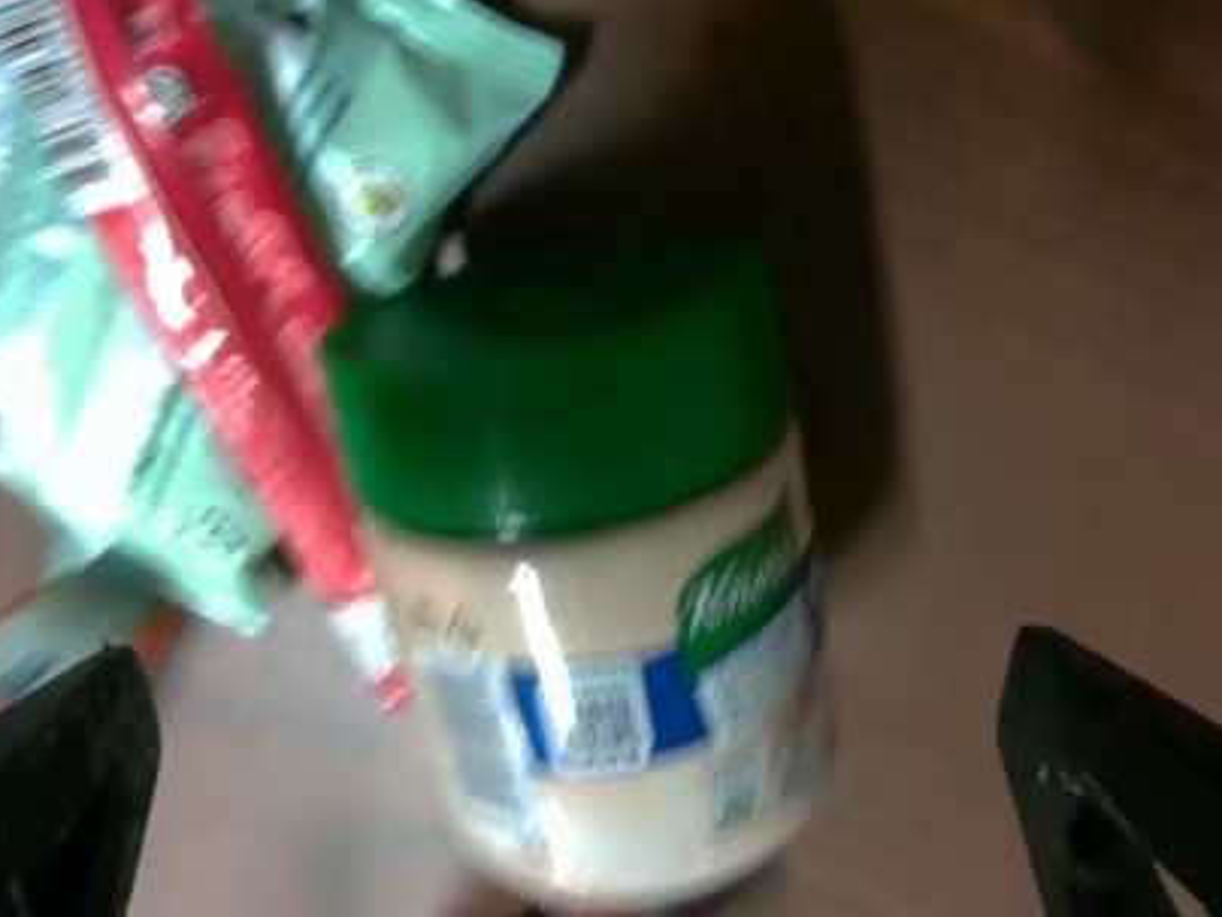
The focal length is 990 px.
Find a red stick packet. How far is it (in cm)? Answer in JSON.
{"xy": [161, 158], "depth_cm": 14.2}
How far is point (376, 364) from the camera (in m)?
0.12
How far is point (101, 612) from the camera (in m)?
0.20
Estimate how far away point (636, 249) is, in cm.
16.3
